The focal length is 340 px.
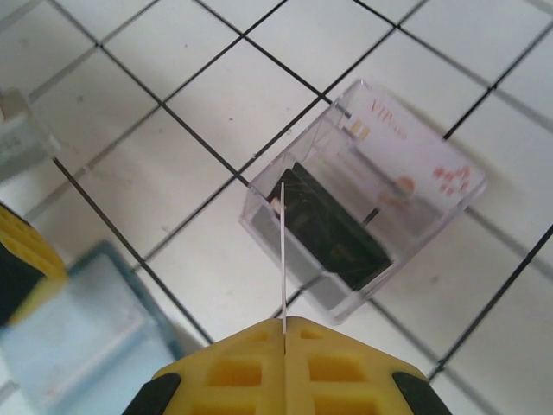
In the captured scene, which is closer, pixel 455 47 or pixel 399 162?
pixel 399 162

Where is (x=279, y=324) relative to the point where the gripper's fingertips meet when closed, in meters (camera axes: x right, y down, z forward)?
(-0.001, -0.006, -0.008)

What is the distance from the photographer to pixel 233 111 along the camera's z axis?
29.4cm

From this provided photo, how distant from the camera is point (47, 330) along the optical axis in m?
0.25

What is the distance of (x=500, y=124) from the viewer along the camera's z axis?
0.27m

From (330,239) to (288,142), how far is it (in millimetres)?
103

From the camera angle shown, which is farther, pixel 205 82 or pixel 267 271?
pixel 205 82

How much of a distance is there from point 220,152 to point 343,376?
236 mm

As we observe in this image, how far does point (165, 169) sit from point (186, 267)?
0.08 meters

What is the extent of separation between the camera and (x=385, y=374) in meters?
0.06

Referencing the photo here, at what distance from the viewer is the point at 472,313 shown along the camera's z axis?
231 millimetres

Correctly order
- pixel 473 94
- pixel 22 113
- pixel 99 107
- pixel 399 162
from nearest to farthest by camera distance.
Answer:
pixel 22 113
pixel 399 162
pixel 473 94
pixel 99 107

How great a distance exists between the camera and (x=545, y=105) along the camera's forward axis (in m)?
0.27

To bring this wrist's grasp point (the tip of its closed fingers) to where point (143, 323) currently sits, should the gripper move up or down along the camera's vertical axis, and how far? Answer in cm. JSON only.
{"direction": "down", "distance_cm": 4.5}

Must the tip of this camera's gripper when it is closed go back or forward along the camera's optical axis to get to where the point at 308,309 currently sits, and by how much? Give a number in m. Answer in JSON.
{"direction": "forward", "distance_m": 0.148}

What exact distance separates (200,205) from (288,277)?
0.294 ft

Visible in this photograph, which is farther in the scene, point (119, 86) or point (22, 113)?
point (119, 86)

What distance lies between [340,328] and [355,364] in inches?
6.98

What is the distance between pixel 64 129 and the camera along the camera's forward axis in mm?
302

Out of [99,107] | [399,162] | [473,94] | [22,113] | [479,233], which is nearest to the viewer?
[22,113]

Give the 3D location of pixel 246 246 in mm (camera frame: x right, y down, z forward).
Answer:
(-22, 27, 258)

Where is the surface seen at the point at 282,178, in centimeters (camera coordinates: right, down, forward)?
(0.4, -2.2, 22.6)

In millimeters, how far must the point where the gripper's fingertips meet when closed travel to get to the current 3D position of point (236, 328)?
158

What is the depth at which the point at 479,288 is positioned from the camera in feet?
0.77

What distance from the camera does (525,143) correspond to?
26.4 cm

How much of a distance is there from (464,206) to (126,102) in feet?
0.93

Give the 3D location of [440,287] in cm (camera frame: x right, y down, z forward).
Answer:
(11.5, 5.4, 23.8)
